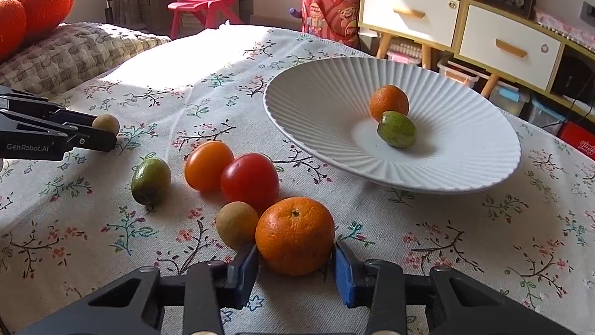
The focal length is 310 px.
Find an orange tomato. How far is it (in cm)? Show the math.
Pixel: (205, 163)
Opposite edges: (195, 189), (219, 140)
Span in the image = √((219 − 195)² + (189 − 140)²) = 55 px
True span ≈ 3.7 cm
Distance from the camera = focal length × true span / span in the image = 310 × 3.7 / 55 = 20.9 cm
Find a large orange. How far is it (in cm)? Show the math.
Pixel: (295, 233)
Opposite edges: (279, 201), (313, 270)
Span in the image = √((313 − 279)² + (270 − 201)²) = 77 px
True span ≈ 3.9 cm
Distance from the camera = focal length × true span / span in the image = 310 × 3.9 / 77 = 15.7 cm
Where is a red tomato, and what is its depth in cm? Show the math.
Pixel: (249, 178)
Opposite edges: (224, 169), (278, 191)
Span in the image = √((278 − 224)² + (191 − 169)²) = 58 px
True span ≈ 3.7 cm
Distance from the camera = focal length × true span / span in the image = 310 × 3.7 / 58 = 19.8 cm
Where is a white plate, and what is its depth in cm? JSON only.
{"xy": [466, 149], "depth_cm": 22.5}
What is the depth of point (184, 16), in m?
1.519
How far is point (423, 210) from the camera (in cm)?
20.2
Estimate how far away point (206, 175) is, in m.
0.199
